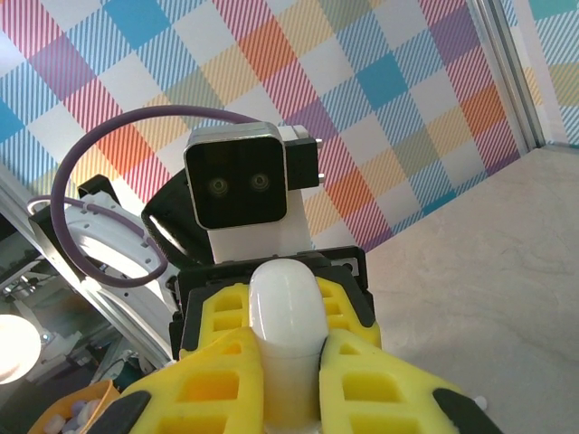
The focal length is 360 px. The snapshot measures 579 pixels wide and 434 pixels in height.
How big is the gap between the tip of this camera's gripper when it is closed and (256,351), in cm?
1.7

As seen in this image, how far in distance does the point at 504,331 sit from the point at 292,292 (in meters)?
0.490

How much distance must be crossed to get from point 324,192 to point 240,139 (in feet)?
2.194

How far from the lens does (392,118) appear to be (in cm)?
77.0

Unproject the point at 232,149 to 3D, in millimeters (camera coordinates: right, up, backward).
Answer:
(-22, 28, -145)

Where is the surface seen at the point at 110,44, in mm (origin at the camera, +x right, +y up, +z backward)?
(-328, 327, -663)

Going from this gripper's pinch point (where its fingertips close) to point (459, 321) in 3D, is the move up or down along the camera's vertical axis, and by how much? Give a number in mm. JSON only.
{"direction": "down", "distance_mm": 115}

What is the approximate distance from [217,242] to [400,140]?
0.702 metres

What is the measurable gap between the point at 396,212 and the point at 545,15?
1.487 feet

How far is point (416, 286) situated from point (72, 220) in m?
0.533

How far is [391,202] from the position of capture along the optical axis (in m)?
0.831

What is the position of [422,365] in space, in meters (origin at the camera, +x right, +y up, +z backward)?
(0.190, -0.204, -0.487)

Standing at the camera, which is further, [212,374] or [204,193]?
[204,193]

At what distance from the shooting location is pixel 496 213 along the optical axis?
0.665 m

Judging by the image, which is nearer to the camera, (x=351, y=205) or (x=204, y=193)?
(x=204, y=193)

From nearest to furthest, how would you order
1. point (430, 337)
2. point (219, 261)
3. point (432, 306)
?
point (219, 261) → point (430, 337) → point (432, 306)

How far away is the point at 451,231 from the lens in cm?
69.3

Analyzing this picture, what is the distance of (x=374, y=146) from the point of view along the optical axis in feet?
2.572

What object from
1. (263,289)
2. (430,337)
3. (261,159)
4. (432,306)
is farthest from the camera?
(432,306)

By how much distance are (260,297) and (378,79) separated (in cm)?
74.7

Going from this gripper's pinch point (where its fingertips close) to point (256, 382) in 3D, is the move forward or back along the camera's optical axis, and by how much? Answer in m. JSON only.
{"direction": "back", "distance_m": 0.026}

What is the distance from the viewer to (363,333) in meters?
0.117

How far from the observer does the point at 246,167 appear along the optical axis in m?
0.149

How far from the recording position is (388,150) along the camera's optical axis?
31.14 inches

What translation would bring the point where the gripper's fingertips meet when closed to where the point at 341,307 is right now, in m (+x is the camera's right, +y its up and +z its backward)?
(0.019, 0.003, -0.035)

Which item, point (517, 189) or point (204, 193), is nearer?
point (204, 193)

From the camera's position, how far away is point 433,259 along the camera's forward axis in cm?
65.7
